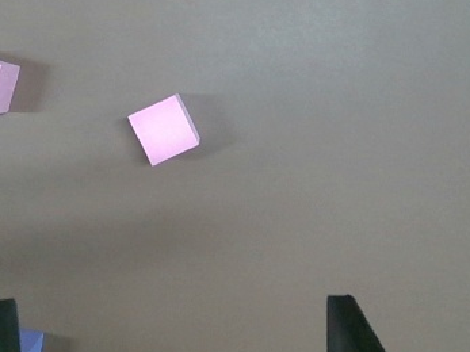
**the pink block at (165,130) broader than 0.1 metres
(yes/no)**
No

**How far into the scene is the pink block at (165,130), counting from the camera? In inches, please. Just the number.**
23.2

